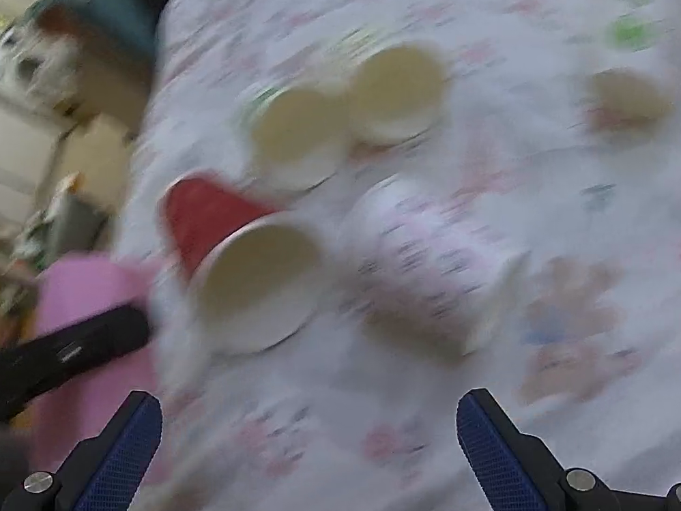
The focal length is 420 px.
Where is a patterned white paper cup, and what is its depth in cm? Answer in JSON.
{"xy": [426, 267], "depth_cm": 17.2}
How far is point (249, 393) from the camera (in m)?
0.262
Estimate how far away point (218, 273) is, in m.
0.213
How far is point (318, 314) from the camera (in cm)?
26.2
